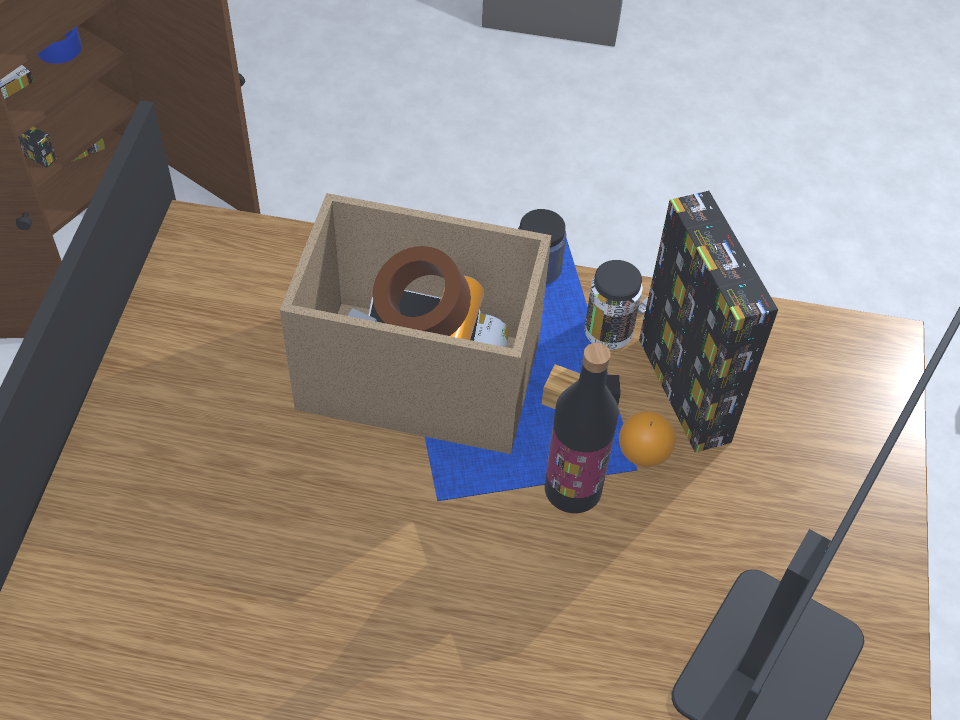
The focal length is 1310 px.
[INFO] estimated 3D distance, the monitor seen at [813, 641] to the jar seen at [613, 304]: 0.50 metres.
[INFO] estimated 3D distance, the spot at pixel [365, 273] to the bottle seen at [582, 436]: 0.44 metres.
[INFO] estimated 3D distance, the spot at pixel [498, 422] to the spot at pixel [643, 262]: 1.23 metres.
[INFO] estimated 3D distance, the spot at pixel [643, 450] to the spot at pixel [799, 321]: 0.37 metres.
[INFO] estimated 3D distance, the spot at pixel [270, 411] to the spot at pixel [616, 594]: 0.53 metres.
